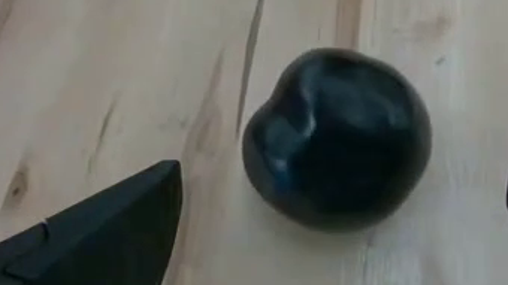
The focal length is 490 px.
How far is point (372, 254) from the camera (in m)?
0.165
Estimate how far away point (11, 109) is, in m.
0.201
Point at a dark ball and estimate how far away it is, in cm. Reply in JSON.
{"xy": [336, 138], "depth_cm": 13.0}
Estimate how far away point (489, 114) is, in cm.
18.4
